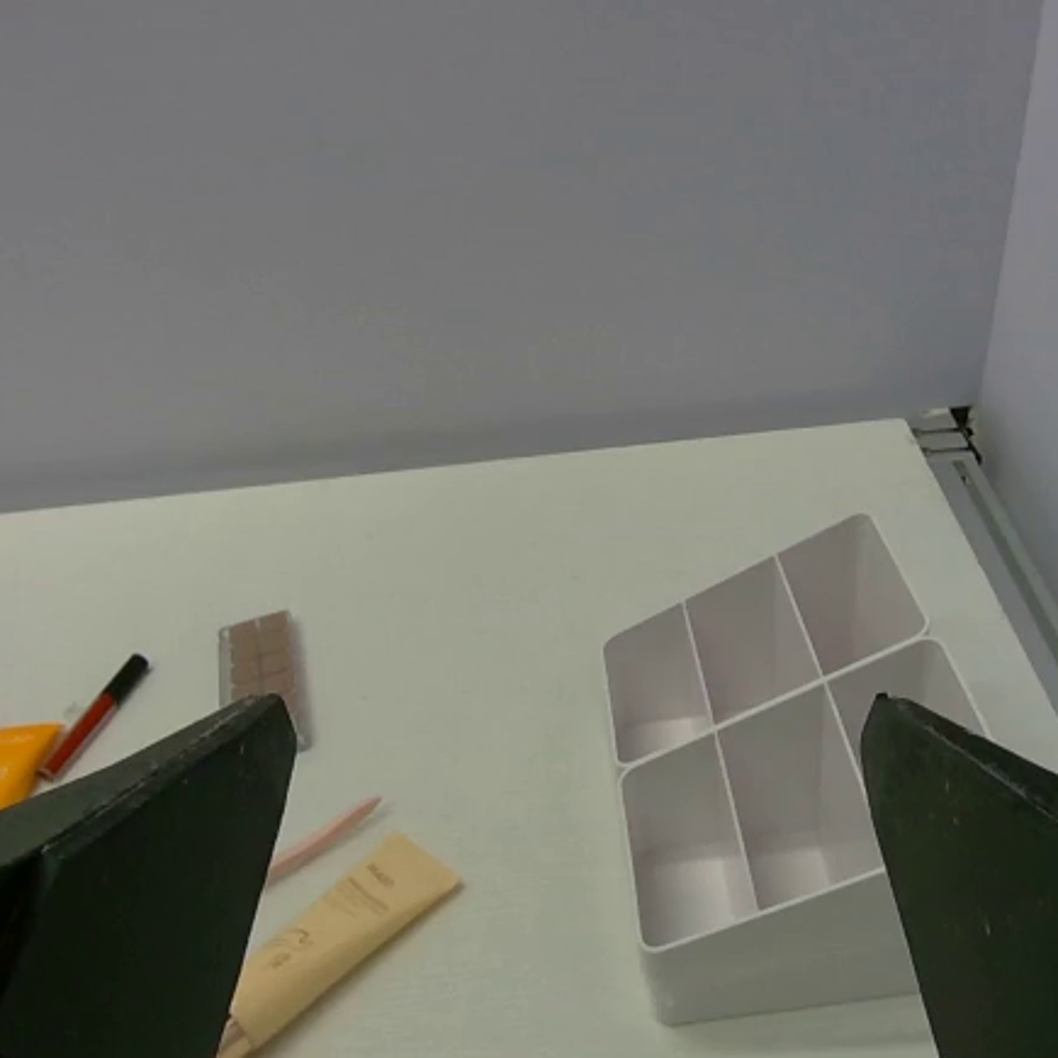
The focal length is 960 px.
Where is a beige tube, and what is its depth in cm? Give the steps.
Pixel: (331, 932)
Opposite edges: (293, 921), (340, 980)
Apparent size = sqrt((340 - 293)^2 + (980 - 921)^2) = 75 px
Real size ≈ 3.7 cm
Depth = focal length * real size / apparent size = 960 * 3.7 / 75 = 47.4 cm
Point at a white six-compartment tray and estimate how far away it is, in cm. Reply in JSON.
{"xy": [772, 961], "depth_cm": 39.0}
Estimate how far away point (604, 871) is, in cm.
49.4
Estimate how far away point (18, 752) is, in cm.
59.3
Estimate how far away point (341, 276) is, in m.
0.744
